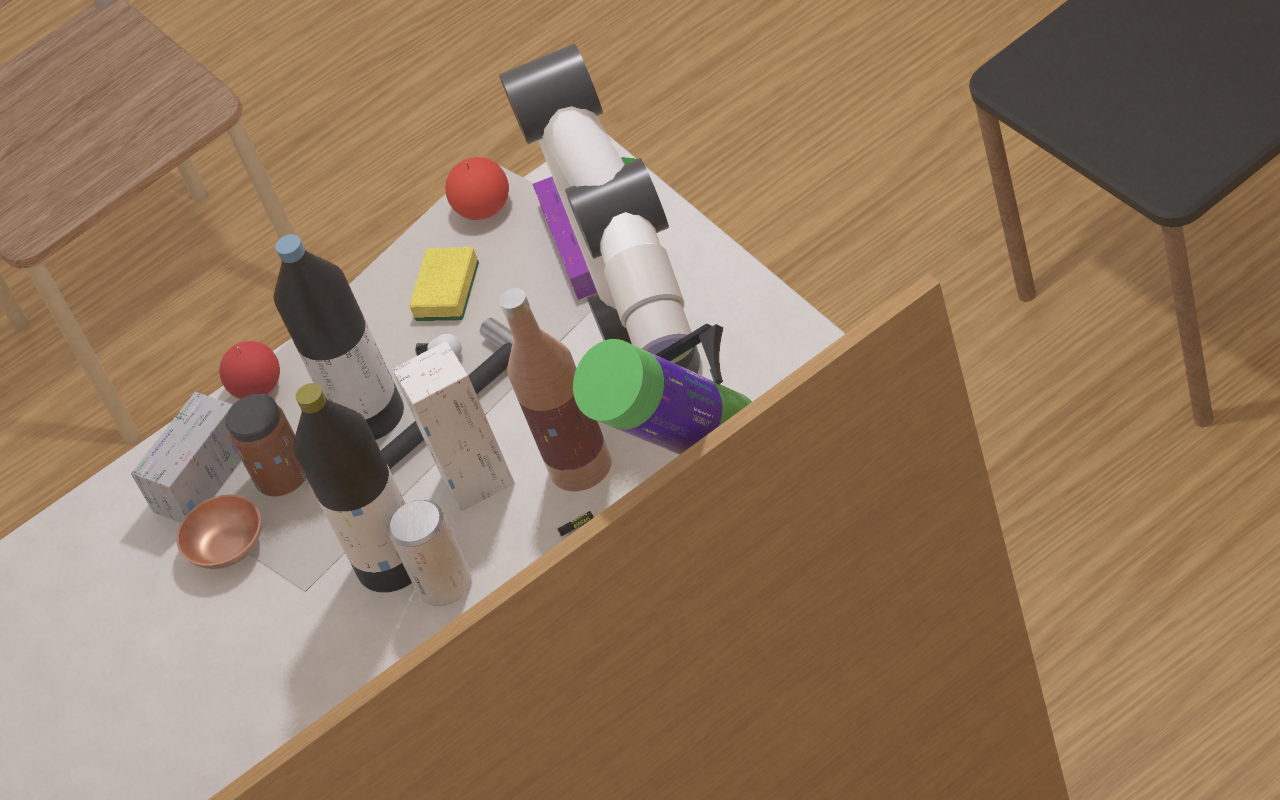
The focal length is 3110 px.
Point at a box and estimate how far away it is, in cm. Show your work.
Position in the image: (188, 459)
Opposite edges: (152, 510), (225, 416)
Apparent size = √((225 - 152)² + (510 - 416)²) = 119 px
Real size ≈ 14.4 cm
Depth = focal length × real size / apparent size = 3110 × 14.4 / 119 = 376.3 cm
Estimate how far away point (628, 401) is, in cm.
322.4
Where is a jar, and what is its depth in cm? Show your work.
Position in the image: (265, 444)
Opposite edges: (242, 398), (290, 491)
Apparent size = √((290 - 242)² + (491 - 398)²) = 105 px
Real size ≈ 13.0 cm
Depth = focal length × real size / apparent size = 3110 × 13.0 / 105 = 385.0 cm
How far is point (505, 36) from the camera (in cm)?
545.8
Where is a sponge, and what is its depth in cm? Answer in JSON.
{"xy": [444, 284], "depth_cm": 387.5}
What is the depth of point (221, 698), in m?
3.575
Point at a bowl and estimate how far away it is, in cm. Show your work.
Position in the image: (219, 531)
Opposite edges: (177, 532), (259, 532)
Apparent size = 259 - 177 = 82 px
Real size ≈ 9.8 cm
Depth = focal length × real size / apparent size = 3110 × 9.8 / 82 = 371.7 cm
